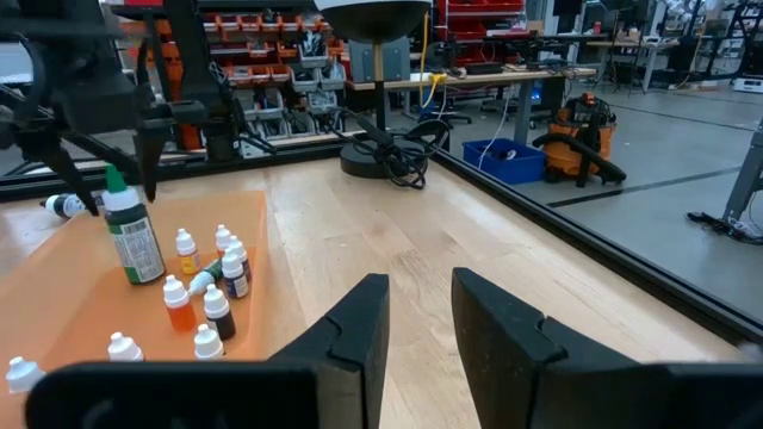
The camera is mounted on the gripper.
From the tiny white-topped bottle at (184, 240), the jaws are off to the right as seen in the photo.
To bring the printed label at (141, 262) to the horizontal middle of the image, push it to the right.
